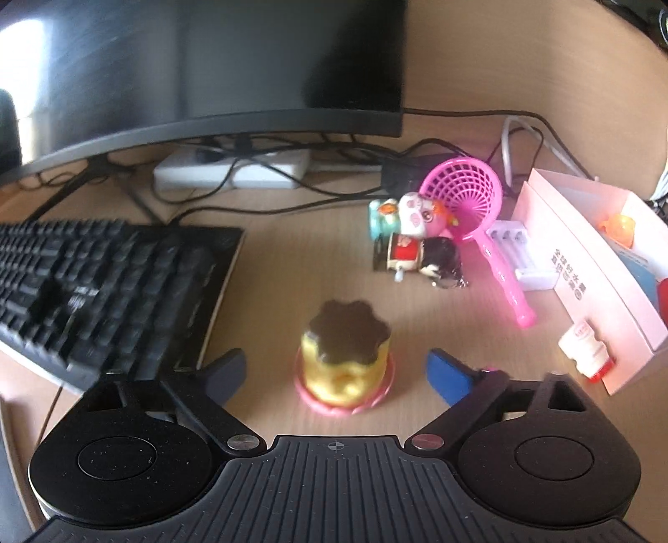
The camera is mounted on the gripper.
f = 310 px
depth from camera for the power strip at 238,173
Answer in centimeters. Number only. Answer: 31.0
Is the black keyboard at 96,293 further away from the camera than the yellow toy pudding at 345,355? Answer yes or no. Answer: Yes
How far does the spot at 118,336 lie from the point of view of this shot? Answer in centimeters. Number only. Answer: 14.0
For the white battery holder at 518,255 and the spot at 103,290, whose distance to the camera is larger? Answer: white battery holder at 518,255
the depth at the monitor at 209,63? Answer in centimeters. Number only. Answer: 18.1
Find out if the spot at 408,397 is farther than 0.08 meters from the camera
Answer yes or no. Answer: Yes
